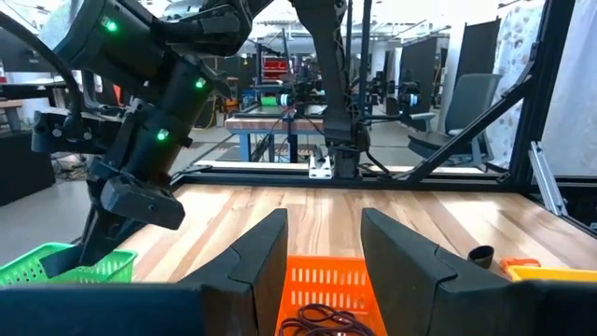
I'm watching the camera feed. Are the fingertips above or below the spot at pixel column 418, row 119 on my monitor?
Below
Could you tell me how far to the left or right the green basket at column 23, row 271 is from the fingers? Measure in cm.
28.6 left
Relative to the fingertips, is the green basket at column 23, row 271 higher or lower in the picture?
Lower
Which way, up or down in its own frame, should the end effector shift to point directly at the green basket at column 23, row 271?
down
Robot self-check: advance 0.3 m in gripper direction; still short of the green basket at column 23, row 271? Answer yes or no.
No
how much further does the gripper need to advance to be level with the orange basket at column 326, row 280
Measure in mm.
153
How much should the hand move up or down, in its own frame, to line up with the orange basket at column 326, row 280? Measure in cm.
15.3 down
